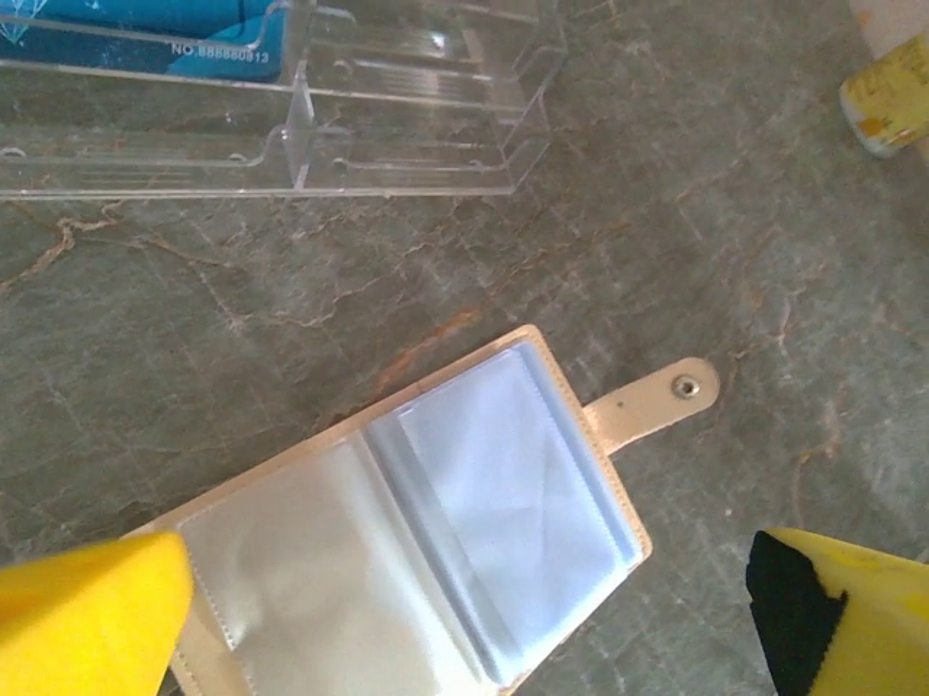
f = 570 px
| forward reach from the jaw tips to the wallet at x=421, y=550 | 6.5 centimeters |
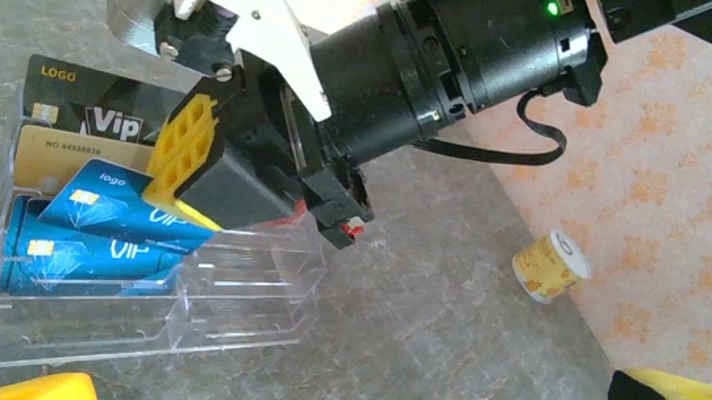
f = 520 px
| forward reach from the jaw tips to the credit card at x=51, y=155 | 16.3 centimeters |
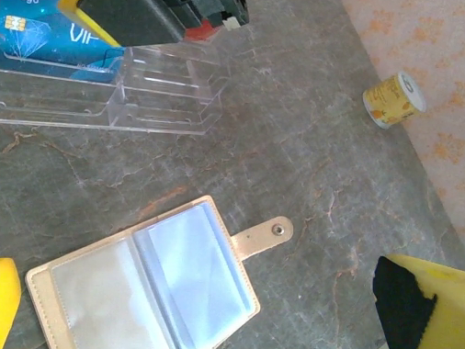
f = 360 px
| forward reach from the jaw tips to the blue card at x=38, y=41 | 16.3 centimeters |
